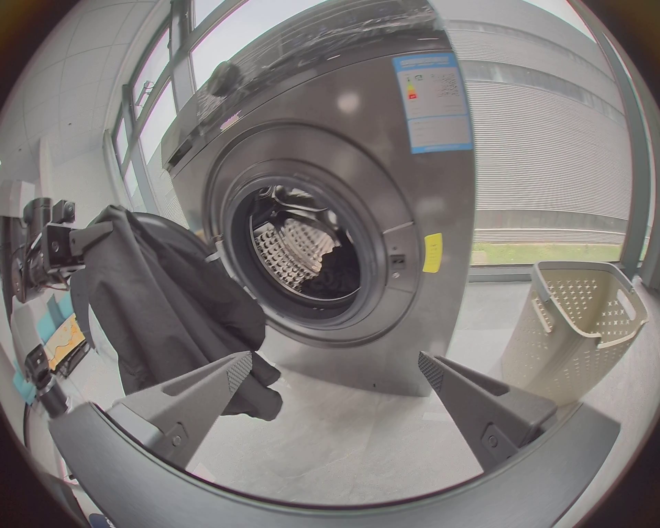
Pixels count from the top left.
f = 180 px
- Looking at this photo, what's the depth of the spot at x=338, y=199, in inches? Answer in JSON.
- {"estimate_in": 9}
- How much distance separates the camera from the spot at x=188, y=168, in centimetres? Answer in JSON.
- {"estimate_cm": 28}
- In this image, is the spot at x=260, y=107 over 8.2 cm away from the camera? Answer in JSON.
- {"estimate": true}
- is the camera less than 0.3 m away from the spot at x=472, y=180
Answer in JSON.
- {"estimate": true}
